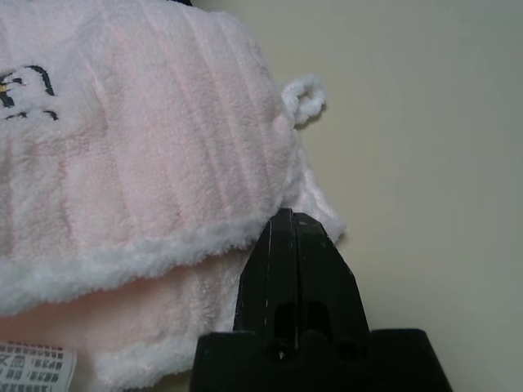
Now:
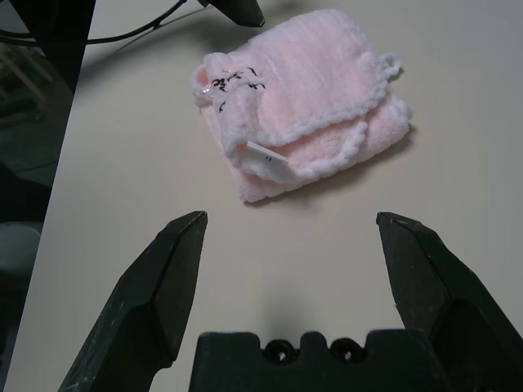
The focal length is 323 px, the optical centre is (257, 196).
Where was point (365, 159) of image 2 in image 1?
hidden
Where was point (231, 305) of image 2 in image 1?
out of view
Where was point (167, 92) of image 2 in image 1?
out of view
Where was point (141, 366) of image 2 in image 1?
on the gripper
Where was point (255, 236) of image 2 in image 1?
out of view
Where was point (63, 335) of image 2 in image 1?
out of view
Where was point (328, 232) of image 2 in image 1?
out of view
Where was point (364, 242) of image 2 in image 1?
out of view
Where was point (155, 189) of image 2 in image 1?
out of view
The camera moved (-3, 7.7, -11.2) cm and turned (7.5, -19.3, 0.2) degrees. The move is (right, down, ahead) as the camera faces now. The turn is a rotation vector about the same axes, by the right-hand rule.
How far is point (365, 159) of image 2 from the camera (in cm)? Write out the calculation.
Same point in image 1: hidden, so can't triangulate
Depth ~ 22.3 cm
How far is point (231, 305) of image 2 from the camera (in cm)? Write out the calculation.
Same point in image 1: out of view, so can't triangulate
Depth ~ 18.1 cm
